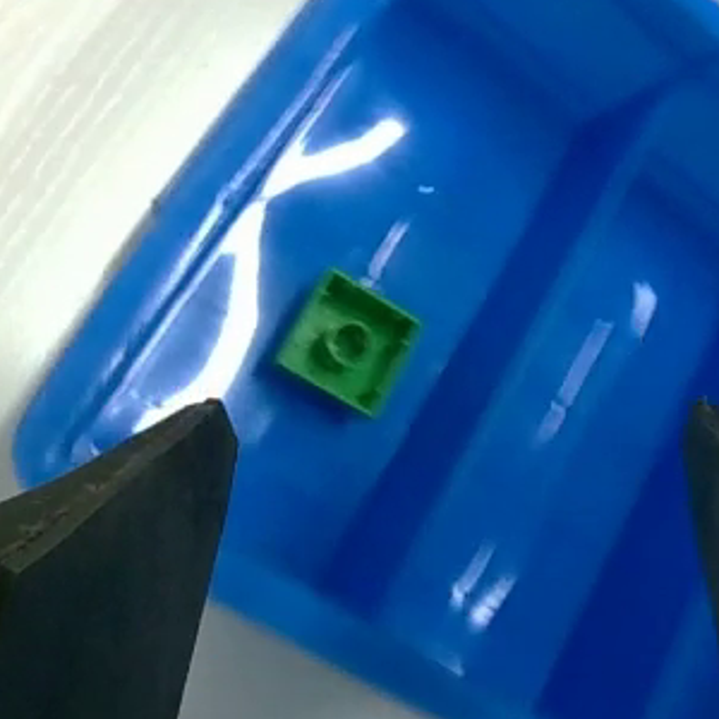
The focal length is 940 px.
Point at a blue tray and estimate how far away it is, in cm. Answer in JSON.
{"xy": [516, 128], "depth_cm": 31.6}
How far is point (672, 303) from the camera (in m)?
0.34
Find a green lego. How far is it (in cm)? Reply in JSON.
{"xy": [346, 346], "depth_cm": 26.7}
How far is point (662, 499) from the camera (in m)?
0.31
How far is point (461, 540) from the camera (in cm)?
29.0
